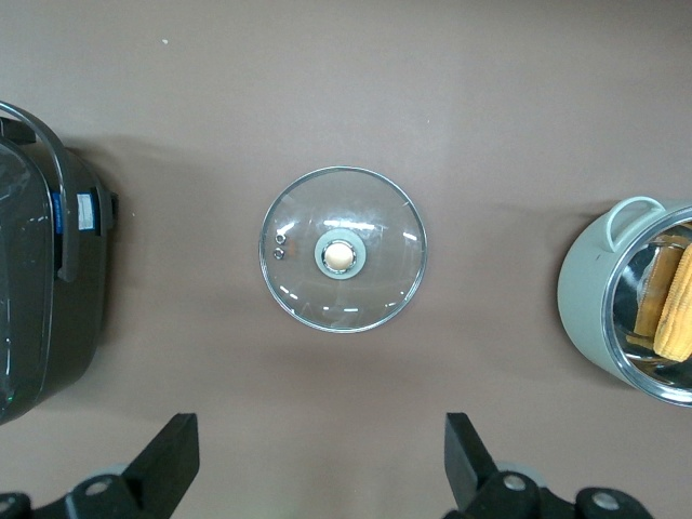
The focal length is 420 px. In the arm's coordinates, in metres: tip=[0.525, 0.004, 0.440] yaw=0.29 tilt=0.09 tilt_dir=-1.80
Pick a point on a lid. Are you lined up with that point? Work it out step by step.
Lid: at (343, 262)
Spot straight below the gripper: (355, 259)
Error right in the picture ≈ -0.015 m
Error up in the picture ≈ -0.001 m
Picture right, in the arm's axes = (cos(yaw), sin(yaw)) = (cos(0.29), sin(0.29)) = (0.958, 0.286)
Picture up, in the arm's axes = (-sin(yaw), cos(yaw)) = (-0.286, 0.958)
Move = error right × picture right + error up × picture up = -0.015 × (0.958, 0.286) + (-0.001) × (-0.286, 0.958) = (-0.014, -0.005) m
Goal = tip + move = (0.525, 0.004) + (-0.014, -0.005) = (0.511, -0.001) m
Distance to move = √((-0.014)² + (-0.005)²) = 0.015 m
Lined up (within 0.02 m)? 0.015 < 0.02, so yes
